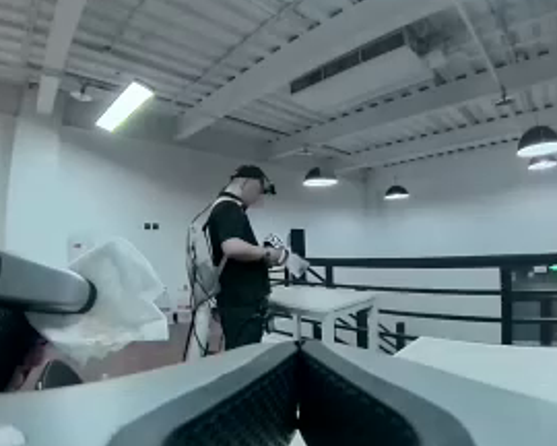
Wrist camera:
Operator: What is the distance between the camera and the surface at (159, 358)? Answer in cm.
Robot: 308.3cm
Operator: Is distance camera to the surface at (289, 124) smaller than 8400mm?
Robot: yes
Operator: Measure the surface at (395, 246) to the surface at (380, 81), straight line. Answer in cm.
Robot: 468.4cm
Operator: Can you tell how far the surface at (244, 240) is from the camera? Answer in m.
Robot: 1.770m
